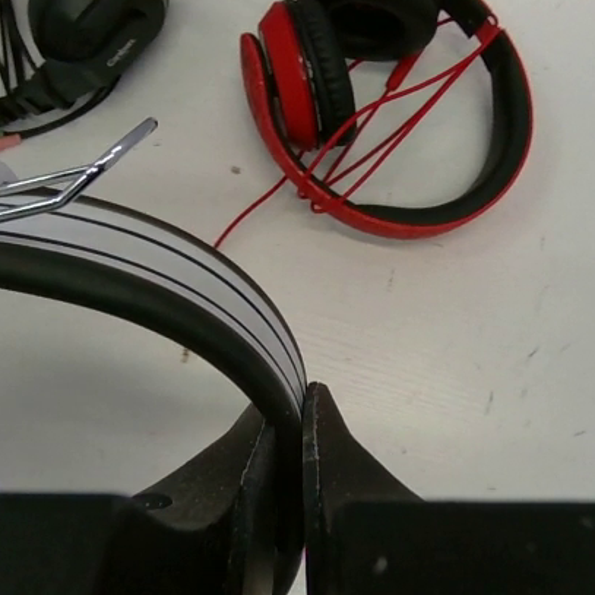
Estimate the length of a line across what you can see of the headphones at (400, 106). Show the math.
Actual size ≈ 17.9 cm
Opposite edges: (250, 106), (531, 106)
Apparent size = 531 − 250 = 281 px
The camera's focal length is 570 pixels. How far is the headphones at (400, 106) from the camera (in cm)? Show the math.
Distance from the camera = focal length × actual size / apparent size = 570 × 17.9 / 281 = 36.3 cm
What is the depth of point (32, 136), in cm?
38.0
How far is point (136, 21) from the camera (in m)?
0.347
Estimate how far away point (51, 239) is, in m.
0.092
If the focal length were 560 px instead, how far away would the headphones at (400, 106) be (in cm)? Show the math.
Distance from the camera = focal length × actual size / apparent size = 560 × 17.9 / 281 = 35.7 cm
